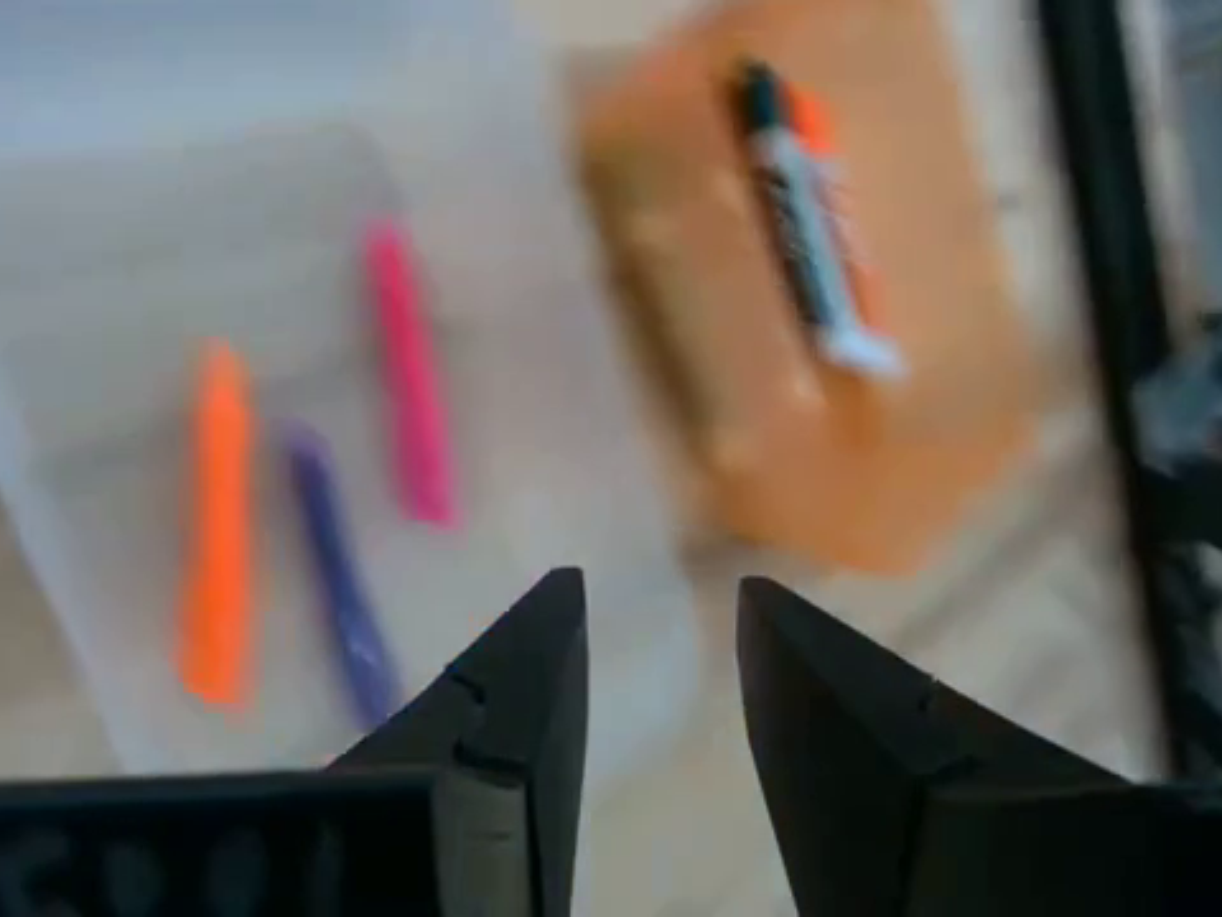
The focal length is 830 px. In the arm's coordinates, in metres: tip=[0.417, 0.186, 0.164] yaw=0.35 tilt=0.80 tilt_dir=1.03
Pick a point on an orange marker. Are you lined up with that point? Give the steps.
Orange marker: at (215, 653)
Where the gripper would land if lowered vertically: (303, 585)
Gap right in the picture ≈ -0.022 m
Gap up in the picture ≈ -0.016 m
Picture right, in the arm's axes = (cos(yaw), sin(yaw)) = (cos(0.35), sin(0.35)) = (0.939, 0.343)
Picture up, in the arm's axes = (-sin(yaw), cos(yaw)) = (-0.343, 0.939)
Move = gap right × picture right + gap up × picture up = -0.022 × (0.939, 0.343) + (-0.016) × (-0.343, 0.939) = (-0.015, -0.023) m
Target = tip + move = (0.417, 0.186) + (-0.015, -0.023) = (0.402, 0.163) m
Length of the move = √((-0.015)² + (-0.023)²) = 0.027 m
Lined up (within 0.02 m)? 0.027 ≥ 0.02, so no
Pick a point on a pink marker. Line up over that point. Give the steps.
Pink marker: at (413, 373)
Where the gripper would land if lowered vertically: (303, 585)
Gap right in the picture ≈ 0.026 m
Gap up in the picture ≈ 0.061 m
Picture right, in the arm's axes = (cos(yaw), sin(yaw)) = (cos(0.35), sin(0.35)) = (0.939, 0.343)
Picture up, in the arm's axes = (-sin(yaw), cos(yaw)) = (-0.343, 0.939)
Move = gap right × picture right + gap up × picture up = 0.026 × (0.939, 0.343) + 0.061 × (-0.343, 0.939) = (0.003, 0.066) m
Target = tip + move = (0.417, 0.186) + (0.003, 0.066) = (0.420, 0.252) m
Length of the move = √(0.003² + 0.066²) = 0.066 m
Lined up to begin with (within 0.02 m)? 0.066 ≥ 0.02, so no
